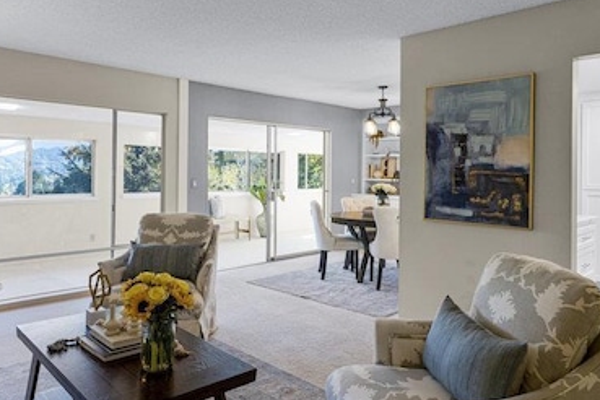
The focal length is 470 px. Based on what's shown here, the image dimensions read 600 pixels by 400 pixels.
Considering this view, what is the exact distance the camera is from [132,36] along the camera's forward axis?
12.8 feet

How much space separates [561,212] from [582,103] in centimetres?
303

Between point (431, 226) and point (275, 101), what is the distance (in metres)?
3.82

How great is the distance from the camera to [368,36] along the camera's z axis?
3.93 m

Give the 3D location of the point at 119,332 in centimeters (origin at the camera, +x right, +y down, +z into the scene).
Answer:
(-84, 61, 223)

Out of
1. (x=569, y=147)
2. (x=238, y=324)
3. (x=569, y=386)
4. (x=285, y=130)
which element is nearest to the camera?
(x=569, y=386)

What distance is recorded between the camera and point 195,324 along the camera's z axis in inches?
131

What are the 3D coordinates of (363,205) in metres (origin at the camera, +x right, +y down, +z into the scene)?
(0.93, 0.07, 6.94)

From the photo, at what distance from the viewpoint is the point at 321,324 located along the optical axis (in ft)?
13.6

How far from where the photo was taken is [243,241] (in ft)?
23.8

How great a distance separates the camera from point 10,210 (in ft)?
15.1

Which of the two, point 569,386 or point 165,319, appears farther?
point 165,319

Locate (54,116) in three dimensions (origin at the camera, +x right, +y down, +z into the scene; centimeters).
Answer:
(-256, -88, 480)

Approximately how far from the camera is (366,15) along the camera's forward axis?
3.39m

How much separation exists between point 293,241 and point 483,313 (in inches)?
217

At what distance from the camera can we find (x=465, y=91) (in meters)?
3.55

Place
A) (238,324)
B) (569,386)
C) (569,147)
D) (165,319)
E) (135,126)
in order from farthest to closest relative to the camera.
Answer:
(135,126)
(238,324)
(569,147)
(165,319)
(569,386)

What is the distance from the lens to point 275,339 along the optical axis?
3.80 metres

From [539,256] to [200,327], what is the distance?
240cm

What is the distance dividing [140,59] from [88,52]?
492 millimetres

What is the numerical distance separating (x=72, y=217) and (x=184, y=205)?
1.26m

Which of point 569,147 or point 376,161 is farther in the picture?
point 376,161
